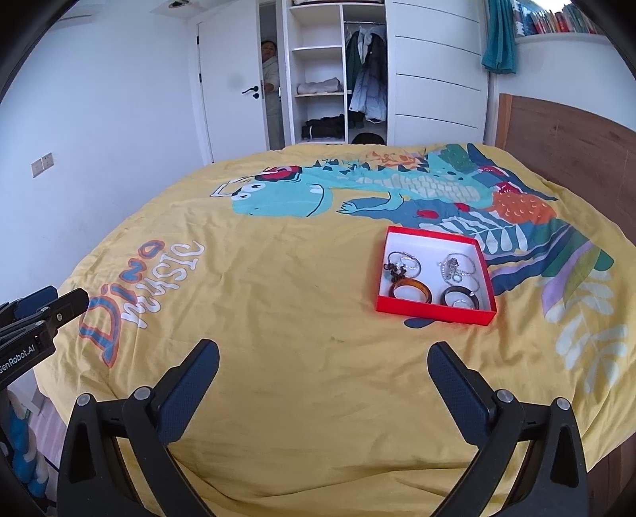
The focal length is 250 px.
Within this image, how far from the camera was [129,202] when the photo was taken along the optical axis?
139.1cm

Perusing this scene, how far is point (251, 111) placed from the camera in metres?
1.79

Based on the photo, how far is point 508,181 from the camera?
2.229 ft

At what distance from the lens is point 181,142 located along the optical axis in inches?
72.08

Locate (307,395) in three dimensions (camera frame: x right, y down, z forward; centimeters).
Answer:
(-2.0, 15.6, 28.0)

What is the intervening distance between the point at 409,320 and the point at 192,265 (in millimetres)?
456

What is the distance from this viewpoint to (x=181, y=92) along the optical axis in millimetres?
1593

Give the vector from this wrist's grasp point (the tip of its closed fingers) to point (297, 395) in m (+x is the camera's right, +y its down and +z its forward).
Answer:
(-0.034, 0.119, 0.151)

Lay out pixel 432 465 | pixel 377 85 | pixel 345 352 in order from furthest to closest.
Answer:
pixel 377 85, pixel 345 352, pixel 432 465

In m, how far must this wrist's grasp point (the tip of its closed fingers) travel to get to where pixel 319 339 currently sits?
0.23

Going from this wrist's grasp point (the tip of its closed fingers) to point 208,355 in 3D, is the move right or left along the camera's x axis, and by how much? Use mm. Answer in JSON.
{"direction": "left", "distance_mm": 51}

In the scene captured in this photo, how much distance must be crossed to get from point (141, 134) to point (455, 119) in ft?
7.82

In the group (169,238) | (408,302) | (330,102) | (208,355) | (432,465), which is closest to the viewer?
(208,355)

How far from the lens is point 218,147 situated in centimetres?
213.2

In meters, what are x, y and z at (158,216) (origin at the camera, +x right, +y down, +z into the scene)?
(-0.606, -0.202, 0.732)

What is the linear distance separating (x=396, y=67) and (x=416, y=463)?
182.6 centimetres

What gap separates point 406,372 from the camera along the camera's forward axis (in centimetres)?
29.4

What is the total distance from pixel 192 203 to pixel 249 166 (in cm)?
43.3

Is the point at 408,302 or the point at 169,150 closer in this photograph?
the point at 408,302

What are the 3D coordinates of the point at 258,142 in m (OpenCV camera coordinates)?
(-0.606, -1.189, 1.986)

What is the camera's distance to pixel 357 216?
0.61 metres

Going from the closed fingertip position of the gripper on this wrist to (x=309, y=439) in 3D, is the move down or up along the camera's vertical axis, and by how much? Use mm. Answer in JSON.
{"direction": "down", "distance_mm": 156}

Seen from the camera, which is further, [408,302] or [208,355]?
[408,302]

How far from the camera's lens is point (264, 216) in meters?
0.64

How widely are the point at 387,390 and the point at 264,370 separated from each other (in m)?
0.17

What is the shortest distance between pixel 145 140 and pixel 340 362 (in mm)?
2188

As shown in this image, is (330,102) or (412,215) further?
(330,102)
